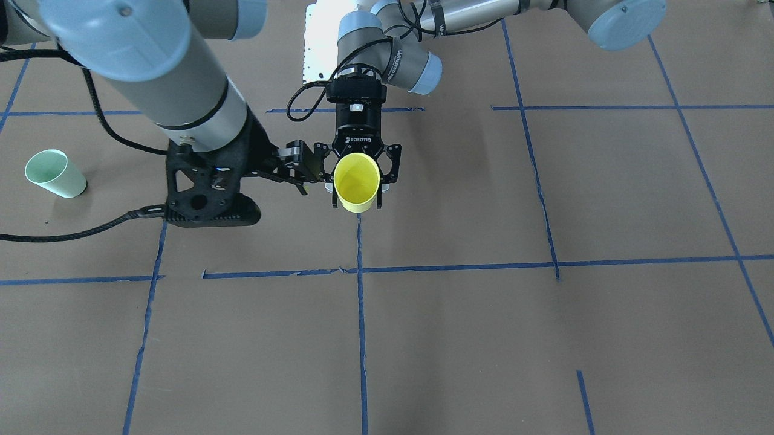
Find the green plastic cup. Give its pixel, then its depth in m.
(52, 169), 0.835 m
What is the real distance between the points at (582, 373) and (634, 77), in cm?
77.2
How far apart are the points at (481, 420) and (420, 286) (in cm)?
25.9
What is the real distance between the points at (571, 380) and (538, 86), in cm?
69.9
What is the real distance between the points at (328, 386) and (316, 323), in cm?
11.4
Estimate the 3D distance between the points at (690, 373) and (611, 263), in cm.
23.8
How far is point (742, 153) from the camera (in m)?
1.002
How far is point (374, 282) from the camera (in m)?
0.823
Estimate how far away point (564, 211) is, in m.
0.912
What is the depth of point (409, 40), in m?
0.754
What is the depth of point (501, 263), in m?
0.852
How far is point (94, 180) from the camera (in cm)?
89.0
